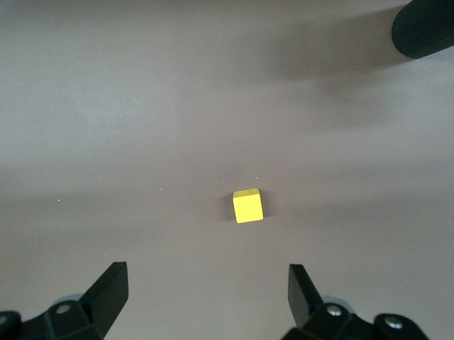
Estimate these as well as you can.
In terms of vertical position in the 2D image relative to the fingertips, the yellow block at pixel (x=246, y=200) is further up.
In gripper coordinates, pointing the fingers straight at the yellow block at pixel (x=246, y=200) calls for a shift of 4.6 cm right and 3.1 cm down.
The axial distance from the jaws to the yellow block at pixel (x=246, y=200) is 32.9 cm.
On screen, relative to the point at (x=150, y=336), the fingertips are higher.
